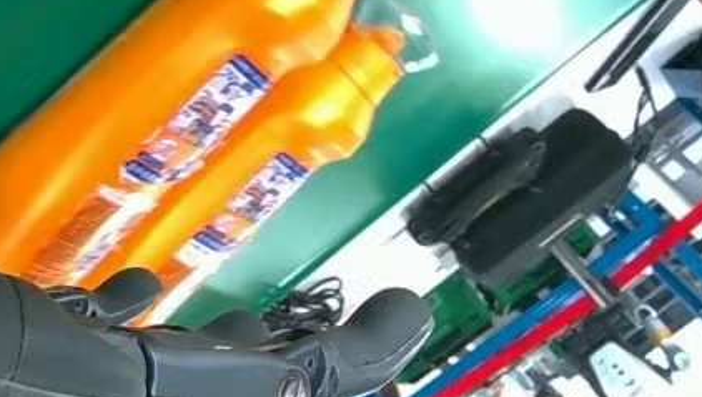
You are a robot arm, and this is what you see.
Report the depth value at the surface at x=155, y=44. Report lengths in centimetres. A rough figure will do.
approximately 33 centimetres
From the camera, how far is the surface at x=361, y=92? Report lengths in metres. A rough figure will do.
approximately 0.45 metres
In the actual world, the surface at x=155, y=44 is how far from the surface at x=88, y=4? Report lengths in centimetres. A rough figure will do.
approximately 4 centimetres
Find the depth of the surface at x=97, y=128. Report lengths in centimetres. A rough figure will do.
approximately 32 centimetres
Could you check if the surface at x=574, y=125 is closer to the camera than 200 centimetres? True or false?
true
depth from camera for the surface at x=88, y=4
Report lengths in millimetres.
approximately 330 millimetres
